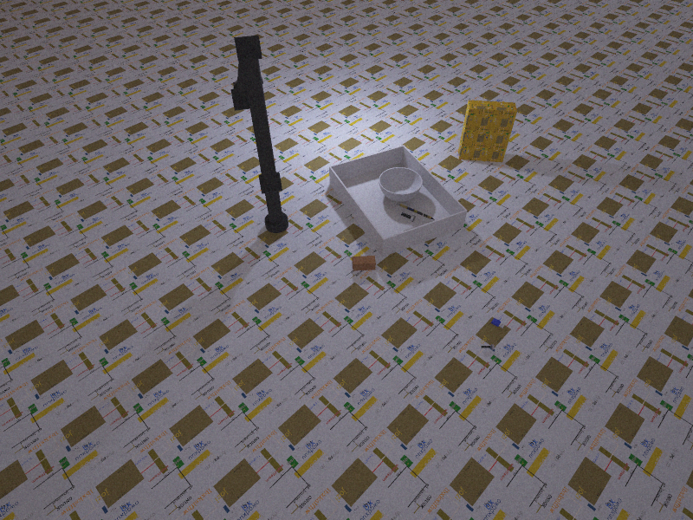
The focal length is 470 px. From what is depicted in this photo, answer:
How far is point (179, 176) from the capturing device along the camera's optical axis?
1729mm

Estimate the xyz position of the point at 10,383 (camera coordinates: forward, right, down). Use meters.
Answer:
(1.171, -0.836, 0.308)

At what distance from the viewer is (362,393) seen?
114.8cm

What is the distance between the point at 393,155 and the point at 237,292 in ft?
2.55

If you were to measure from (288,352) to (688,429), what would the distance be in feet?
3.16

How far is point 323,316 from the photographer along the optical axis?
130.2cm

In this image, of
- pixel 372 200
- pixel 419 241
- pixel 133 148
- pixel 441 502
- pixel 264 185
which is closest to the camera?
pixel 441 502

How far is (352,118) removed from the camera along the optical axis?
199.0cm

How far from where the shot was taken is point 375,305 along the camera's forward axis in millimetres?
1327

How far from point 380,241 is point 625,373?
72.9cm

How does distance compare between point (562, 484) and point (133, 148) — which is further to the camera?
point (133, 148)

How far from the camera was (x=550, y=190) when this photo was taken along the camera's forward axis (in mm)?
1663

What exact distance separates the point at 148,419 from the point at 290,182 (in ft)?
3.03

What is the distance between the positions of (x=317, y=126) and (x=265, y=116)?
26.35 inches

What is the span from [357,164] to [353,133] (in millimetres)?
283

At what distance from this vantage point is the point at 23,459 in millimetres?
1046

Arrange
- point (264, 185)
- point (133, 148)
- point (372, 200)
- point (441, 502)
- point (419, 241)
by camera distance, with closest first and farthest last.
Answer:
1. point (441, 502)
2. point (264, 185)
3. point (419, 241)
4. point (372, 200)
5. point (133, 148)

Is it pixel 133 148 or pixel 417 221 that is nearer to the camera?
pixel 417 221

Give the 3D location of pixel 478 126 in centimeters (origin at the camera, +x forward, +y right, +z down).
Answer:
(167.8, 47.2, -47.5)

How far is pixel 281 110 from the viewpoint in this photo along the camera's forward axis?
203.5cm

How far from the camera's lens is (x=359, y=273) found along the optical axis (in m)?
1.41

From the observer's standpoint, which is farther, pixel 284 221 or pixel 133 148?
pixel 133 148

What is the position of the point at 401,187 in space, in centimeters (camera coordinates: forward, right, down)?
(166.4, 19.5, -25.6)
